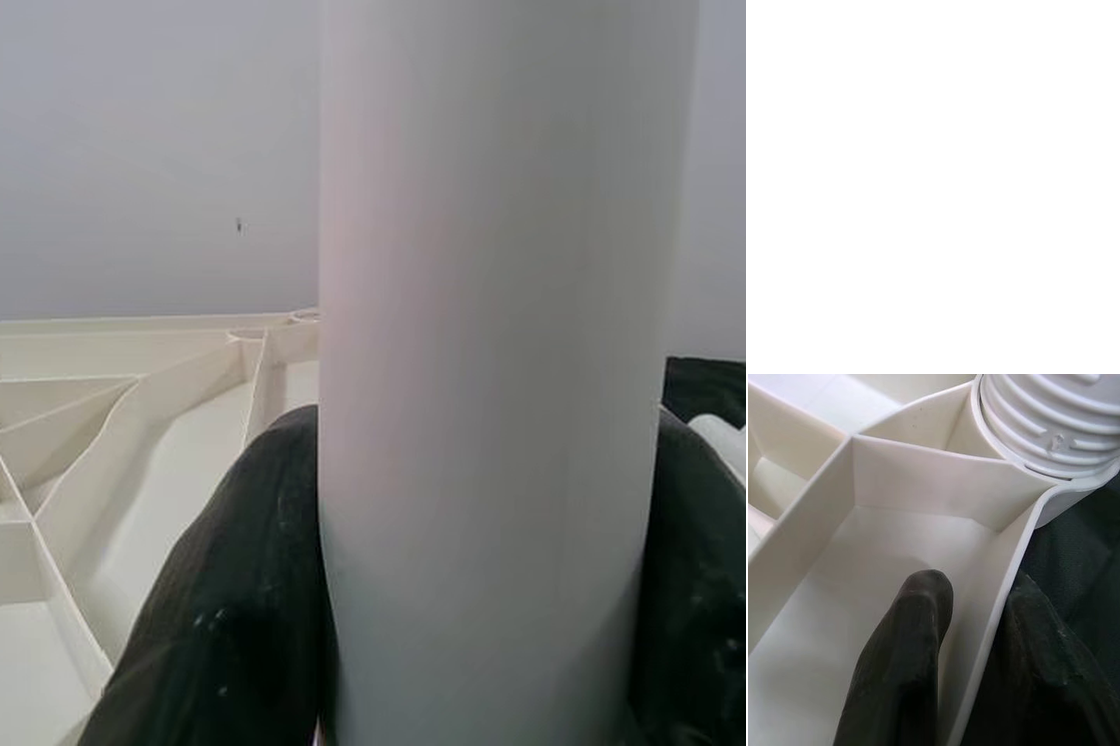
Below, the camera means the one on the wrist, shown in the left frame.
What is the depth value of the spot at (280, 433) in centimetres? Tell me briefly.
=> Depth: 7 centimeters.
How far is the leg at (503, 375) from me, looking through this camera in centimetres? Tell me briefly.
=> About 5 centimeters from the camera.
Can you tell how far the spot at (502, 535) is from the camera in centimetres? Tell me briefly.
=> Looks like 6 centimeters.
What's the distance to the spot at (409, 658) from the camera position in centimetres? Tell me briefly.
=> Roughly 6 centimeters.
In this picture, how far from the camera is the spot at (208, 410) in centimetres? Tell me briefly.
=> 38 centimeters or so.
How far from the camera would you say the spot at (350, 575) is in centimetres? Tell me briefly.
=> It's 6 centimeters away.
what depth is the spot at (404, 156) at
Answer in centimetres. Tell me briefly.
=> Roughly 6 centimeters from the viewpoint.
